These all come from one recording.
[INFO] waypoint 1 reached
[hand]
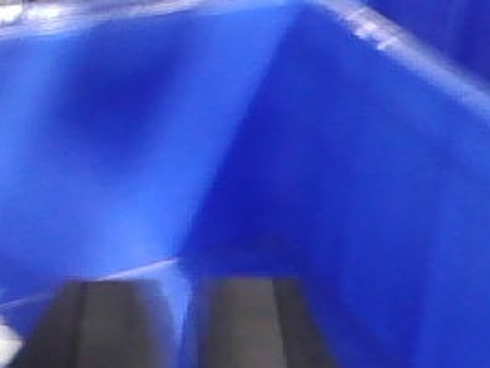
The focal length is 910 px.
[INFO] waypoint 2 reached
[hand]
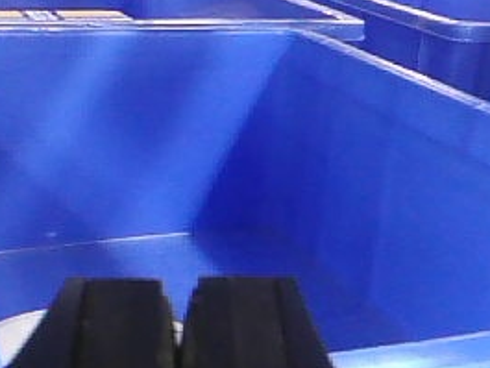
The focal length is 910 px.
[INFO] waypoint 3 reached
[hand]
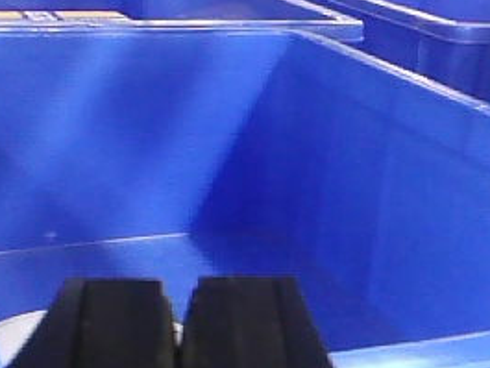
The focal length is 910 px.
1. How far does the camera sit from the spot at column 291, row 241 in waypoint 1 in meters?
0.542 meters
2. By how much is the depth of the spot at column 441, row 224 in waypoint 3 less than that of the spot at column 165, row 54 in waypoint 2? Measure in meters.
0.090 meters
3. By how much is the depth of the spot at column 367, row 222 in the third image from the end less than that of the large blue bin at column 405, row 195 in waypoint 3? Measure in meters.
0.087 meters
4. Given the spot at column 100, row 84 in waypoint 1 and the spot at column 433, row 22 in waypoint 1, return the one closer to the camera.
the spot at column 100, row 84 in waypoint 1
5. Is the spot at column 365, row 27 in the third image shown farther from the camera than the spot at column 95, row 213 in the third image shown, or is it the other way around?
the spot at column 365, row 27 in the third image shown
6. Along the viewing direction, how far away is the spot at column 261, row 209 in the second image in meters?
0.701 meters
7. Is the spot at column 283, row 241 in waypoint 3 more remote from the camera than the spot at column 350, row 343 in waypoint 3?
yes
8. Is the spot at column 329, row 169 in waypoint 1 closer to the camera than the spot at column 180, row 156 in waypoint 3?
yes
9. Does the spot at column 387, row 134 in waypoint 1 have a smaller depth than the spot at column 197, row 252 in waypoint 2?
yes
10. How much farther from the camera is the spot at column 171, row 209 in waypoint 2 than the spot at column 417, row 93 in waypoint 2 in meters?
0.126 meters
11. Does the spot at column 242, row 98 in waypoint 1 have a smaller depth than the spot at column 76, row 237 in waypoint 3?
yes
